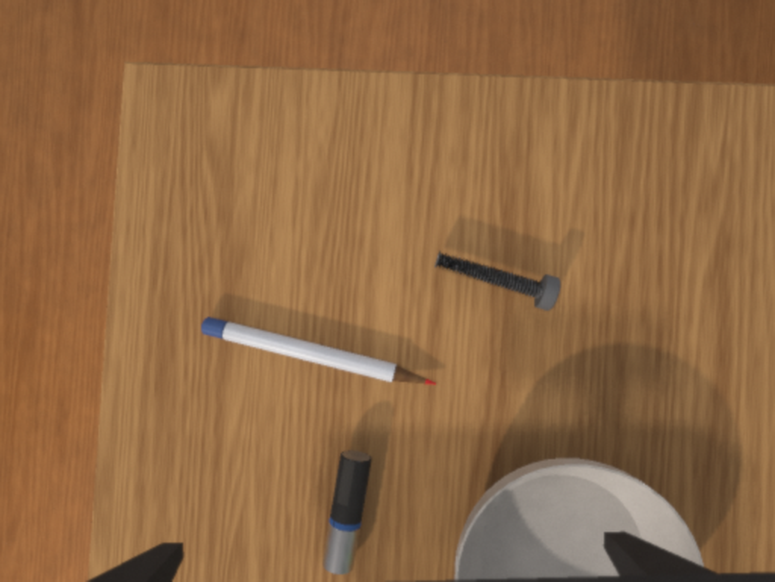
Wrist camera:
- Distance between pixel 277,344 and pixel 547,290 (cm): 12.1
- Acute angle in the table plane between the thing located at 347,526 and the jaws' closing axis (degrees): 79
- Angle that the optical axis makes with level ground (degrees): 86
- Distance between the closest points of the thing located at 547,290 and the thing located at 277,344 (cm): 4.7
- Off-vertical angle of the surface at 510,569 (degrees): 90
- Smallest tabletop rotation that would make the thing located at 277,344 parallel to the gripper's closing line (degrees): 15
